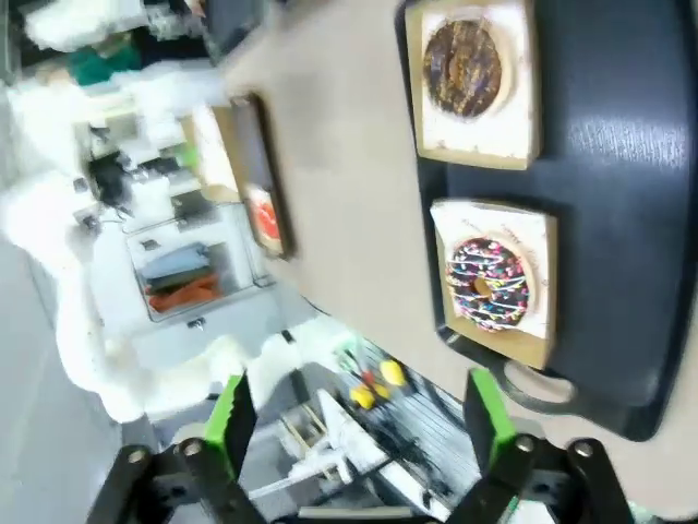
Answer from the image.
Input: The point at [685, 213] to the point at [620, 97], how far, in millimeters? A rough figure will do. Say it as you would aloud.
Output: Ninety-two millimetres.
Input: How far from the camera would you say the point at [260, 467] is, in millimeters? A rough figure will do. Say it as you would aloud.
Output: Three thousand eight hundred two millimetres.
Input: How far into the scene is the point at [591, 476], counting from the camera, in millimeters? A rough figure will do. Say it as you would aloud.
Output: Seventy-four millimetres.
Input: I'd like the distance from the camera to the point at [620, 97]. Use millimeters. A rough figure will do. Say it as you would aloud.
Output: Two hundred fifteen millimetres.
